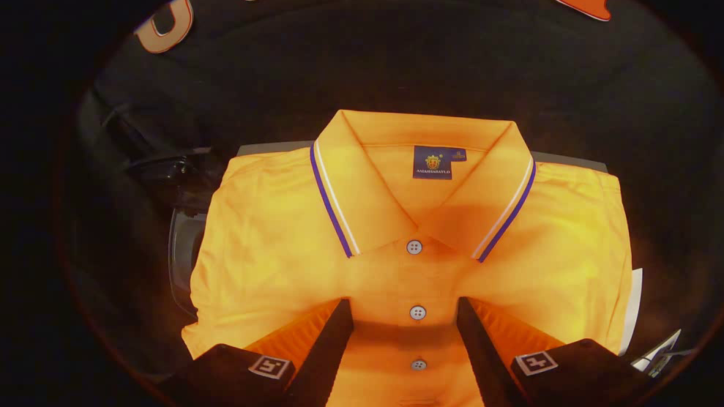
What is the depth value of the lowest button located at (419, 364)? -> ~12.9 cm
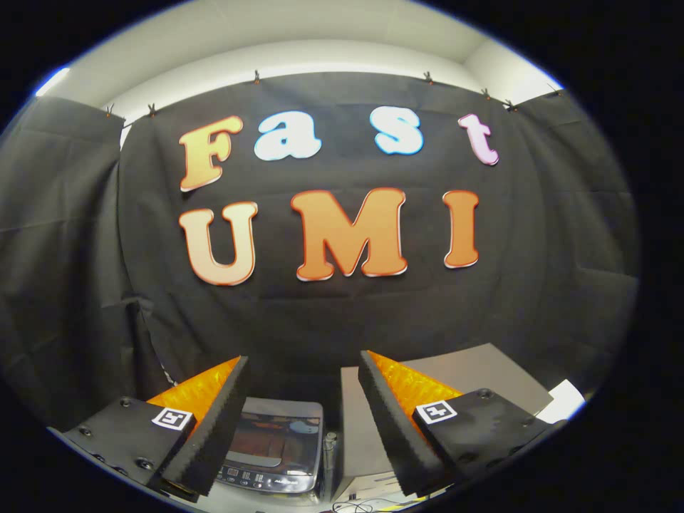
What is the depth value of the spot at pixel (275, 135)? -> ~67.6 cm
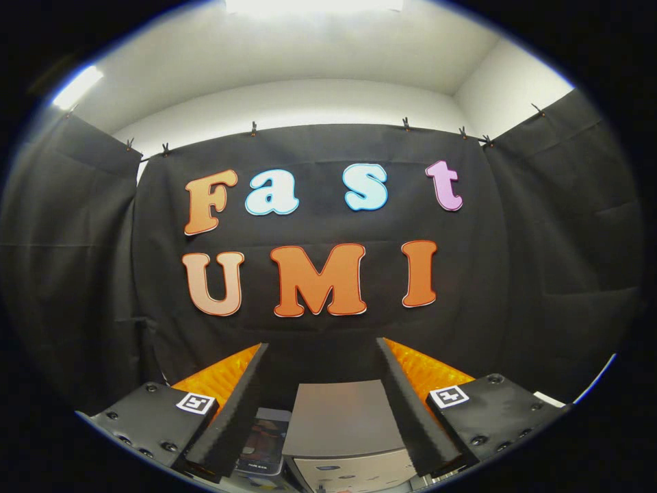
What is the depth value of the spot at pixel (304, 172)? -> ~85.6 cm
